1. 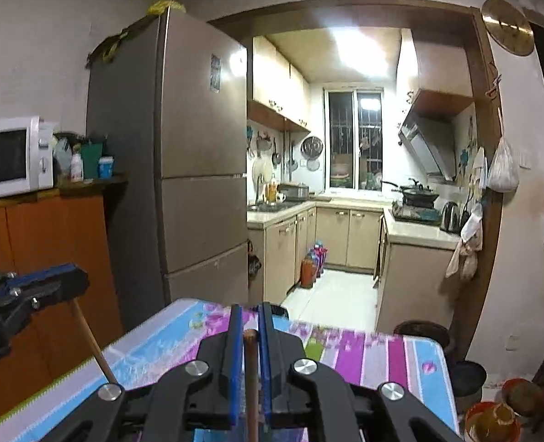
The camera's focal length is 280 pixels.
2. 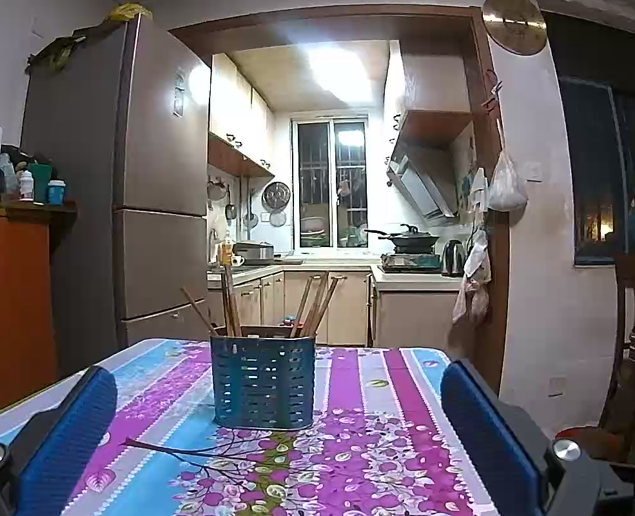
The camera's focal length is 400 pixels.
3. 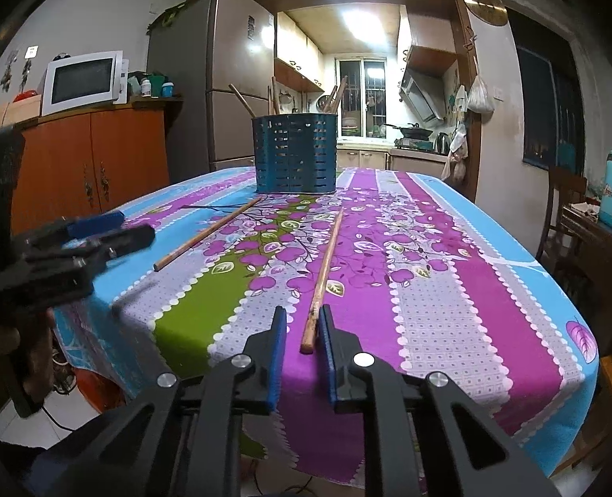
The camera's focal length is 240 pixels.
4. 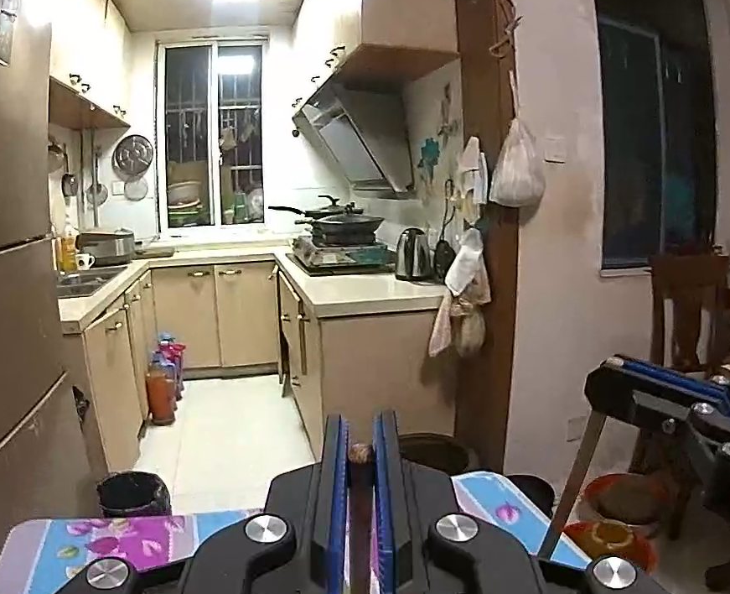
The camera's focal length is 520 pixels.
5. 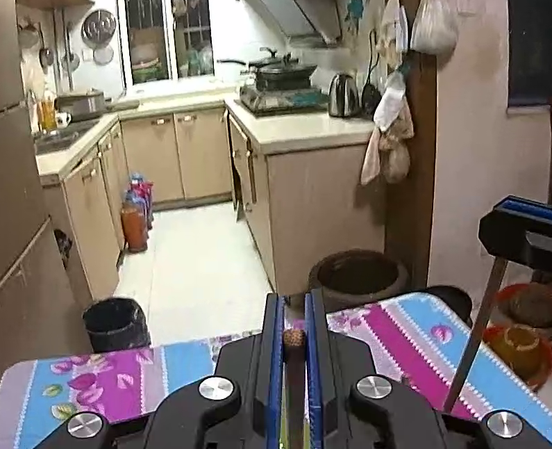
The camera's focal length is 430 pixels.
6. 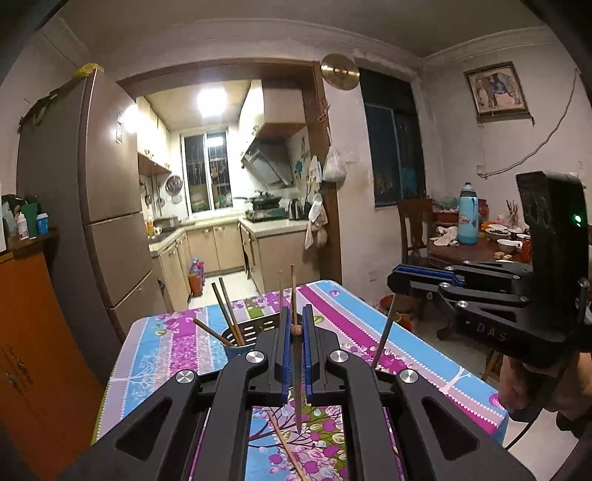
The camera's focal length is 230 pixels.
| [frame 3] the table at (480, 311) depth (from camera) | 13 cm |
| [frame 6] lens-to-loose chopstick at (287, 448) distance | 25 cm |
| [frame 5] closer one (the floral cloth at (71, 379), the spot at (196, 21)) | the floral cloth at (71, 379) |
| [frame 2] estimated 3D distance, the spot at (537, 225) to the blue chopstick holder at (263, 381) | 150 cm |
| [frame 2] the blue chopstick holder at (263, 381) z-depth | 52 cm |
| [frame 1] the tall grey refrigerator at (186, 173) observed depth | 99 cm |
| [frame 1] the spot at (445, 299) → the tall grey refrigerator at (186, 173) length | 159 cm |
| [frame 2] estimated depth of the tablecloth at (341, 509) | 34 cm |
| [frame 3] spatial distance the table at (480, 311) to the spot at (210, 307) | 18 cm |
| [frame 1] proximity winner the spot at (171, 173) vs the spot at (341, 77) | the spot at (171, 173) |
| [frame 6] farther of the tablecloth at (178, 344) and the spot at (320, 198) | the spot at (320, 198) |
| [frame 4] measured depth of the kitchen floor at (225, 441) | 237 cm |
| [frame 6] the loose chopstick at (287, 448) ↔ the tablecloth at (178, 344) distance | 41 cm |
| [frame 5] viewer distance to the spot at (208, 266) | 237 cm |
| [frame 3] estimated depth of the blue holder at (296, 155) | 38 cm |
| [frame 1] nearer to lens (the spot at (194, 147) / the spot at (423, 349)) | the spot at (423, 349) |
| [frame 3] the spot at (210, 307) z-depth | 14 cm |
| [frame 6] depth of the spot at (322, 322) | 60 cm |
